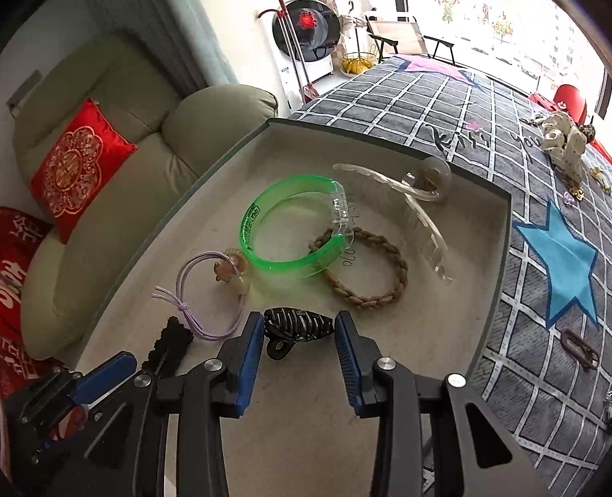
### From the camera's point of view, is the point at 248,148 or the beige tray located at 318,422 farther away?
point at 248,148

### How far is the point at 138,173 from me, looking through this camera (cm)? Digits only.
44.6

### From the viewpoint of this shot, is the point at 351,427 under 20 cm away?
yep

### Quick one: depth of the point at 310,211 (cm)? Digits only.
17.1

